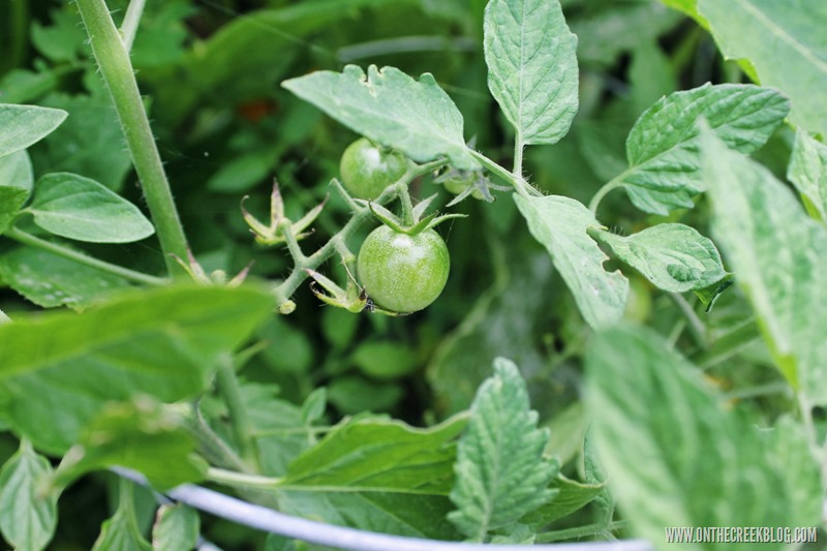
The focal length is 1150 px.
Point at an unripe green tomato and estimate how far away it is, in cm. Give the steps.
Position in the image: (403, 268)
Opposite edges: (357, 266), (448, 271)
Apparent size = √((448 - 357)² + (271 - 266)²) = 91 px
Real size ≈ 2.4 cm
Depth = focal length × real size / apparent size = 1150 × 2.4 / 91 = 30.3 cm
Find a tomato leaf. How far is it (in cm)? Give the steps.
Position in the image: (391, 111)
Opposite edges: (283, 82), (478, 164)
Apparent size = √((478 - 283)² + (164 - 82)²) = 212 px
Real size ≈ 5.1 cm
Depth = focal length × real size / apparent size = 1150 × 5.1 / 212 = 27.7 cm
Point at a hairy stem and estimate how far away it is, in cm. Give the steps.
Position in the image: (82, 258)
Opposite edges: (5, 232), (166, 283)
Apparent size = √((166 - 5)² + (283 - 232)²) = 169 px
Real size ≈ 5.3 cm
Depth = focal length × real size / apparent size = 1150 × 5.3 / 169 = 36.1 cm
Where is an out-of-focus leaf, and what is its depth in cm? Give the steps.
Position in the image: (499, 457)
Opposite edges: (483, 540), (512, 362)
Apparent size = √((512 - 483)² + (540 - 362)²) = 180 px
Real size ≈ 4.5 cm
Depth = focal length × real size / apparent size = 1150 × 4.5 / 180 = 28.8 cm
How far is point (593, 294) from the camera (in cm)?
27.2
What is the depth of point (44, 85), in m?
0.436
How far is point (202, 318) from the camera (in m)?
0.230
